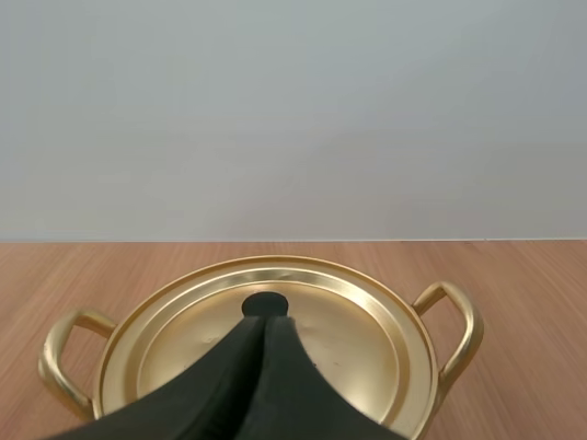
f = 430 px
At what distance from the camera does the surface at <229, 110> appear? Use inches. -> 15.1 inches
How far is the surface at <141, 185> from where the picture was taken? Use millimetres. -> 420 millimetres
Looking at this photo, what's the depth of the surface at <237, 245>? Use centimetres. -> 44.1 centimetres
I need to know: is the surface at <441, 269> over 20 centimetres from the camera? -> Yep
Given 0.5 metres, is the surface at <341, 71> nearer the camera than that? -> Yep
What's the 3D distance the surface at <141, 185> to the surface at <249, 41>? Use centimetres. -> 17.2 centimetres
